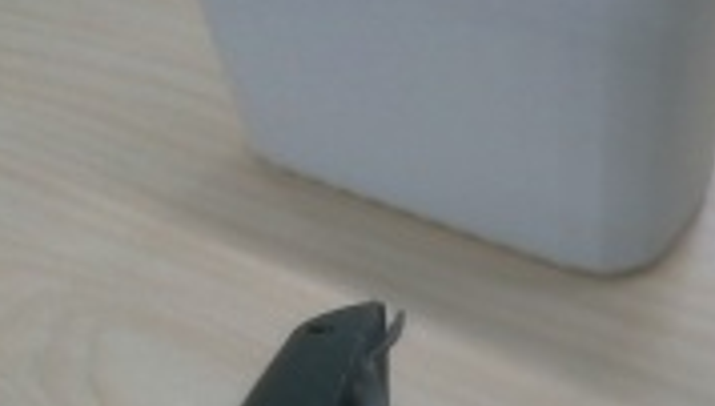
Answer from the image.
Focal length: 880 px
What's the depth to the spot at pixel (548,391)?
Approx. 202 mm
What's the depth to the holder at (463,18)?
Approx. 198 mm
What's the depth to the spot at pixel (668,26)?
Approx. 177 mm
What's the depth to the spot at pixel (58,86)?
Approx. 348 mm
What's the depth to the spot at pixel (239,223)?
Approx. 271 mm
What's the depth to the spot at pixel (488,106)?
Approx. 210 mm
